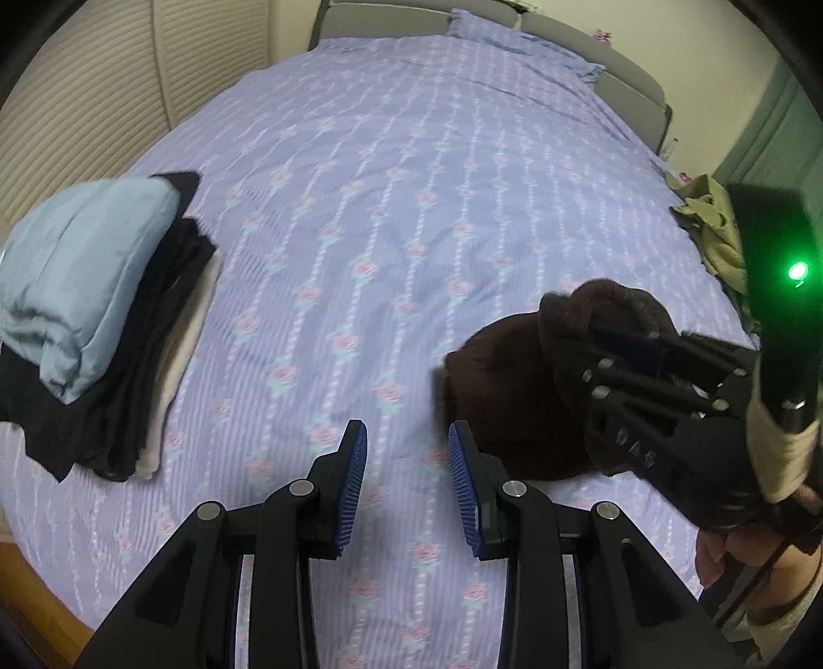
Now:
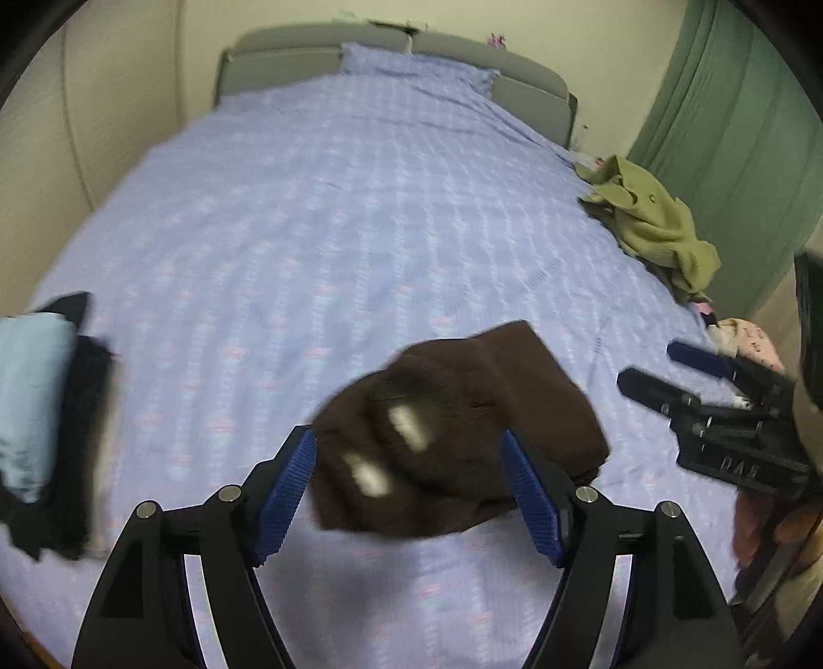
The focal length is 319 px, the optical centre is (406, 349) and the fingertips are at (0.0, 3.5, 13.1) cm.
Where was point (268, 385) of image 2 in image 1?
[407, 307]
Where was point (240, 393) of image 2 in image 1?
[372, 310]
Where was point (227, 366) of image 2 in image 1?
[359, 281]
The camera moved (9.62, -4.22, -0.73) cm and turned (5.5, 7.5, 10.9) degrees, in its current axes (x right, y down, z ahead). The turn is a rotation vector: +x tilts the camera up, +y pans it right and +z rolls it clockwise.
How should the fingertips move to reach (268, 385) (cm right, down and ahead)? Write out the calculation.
Same point in image 1: (407, 307)
Lens distortion: too large to triangulate
Depth ≈ 30.2 cm
Right of the camera ≈ -14.1 cm
Down from the camera ≈ 3.7 cm
From the fingertips = (right, down, depth) - fingertips = (-14.1, 3.7, 30.2) - (0.0, 3.5, 13.1) = (-14.1, 0.2, 17.1) cm
Is that point where the fingertips would close? no
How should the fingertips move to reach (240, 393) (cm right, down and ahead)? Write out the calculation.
Same point in image 1: (372, 310)
Lens distortion: too large to triangulate
Depth ≈ 29.2 cm
Right of the camera ≈ -16.9 cm
Down from the camera ≈ 4.5 cm
From the fingertips = (right, down, depth) - fingertips = (-16.9, 4.5, 29.2) - (0.0, 3.5, 13.1) = (-16.9, 1.0, 16.1) cm
Is that point where the fingertips would close? no
